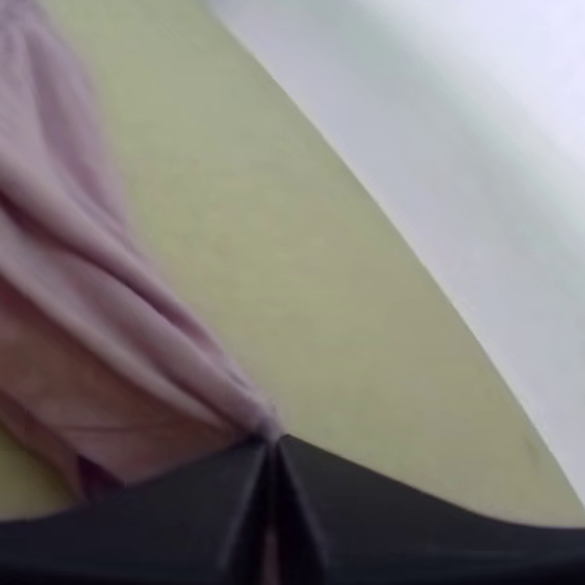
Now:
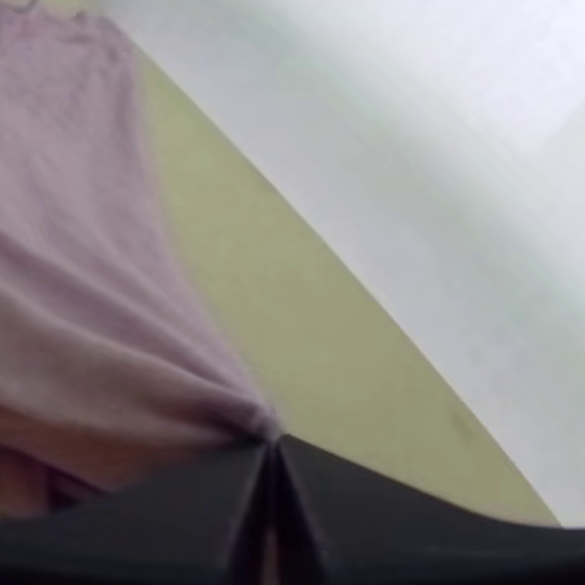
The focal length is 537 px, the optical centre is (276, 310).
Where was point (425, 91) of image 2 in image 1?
[517, 108]
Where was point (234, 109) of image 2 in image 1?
[325, 112]
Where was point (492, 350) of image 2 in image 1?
[563, 376]
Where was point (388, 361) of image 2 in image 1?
[464, 377]
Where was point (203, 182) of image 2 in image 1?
[294, 182]
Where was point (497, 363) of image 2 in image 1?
[567, 389]
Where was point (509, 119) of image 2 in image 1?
out of view
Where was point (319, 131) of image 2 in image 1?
[410, 141]
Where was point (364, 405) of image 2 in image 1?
[439, 418]
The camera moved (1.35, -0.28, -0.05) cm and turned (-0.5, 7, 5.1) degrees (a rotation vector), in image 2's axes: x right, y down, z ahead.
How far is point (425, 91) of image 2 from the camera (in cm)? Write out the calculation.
Match in image 1: (517, 108)
Lens distortion: too large to triangulate
Estimated depth ≈ 52.8 cm
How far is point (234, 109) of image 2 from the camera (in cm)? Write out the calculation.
Match in image 1: (325, 112)
Lens distortion: too large to triangulate
Estimated depth ≈ 64.4 cm
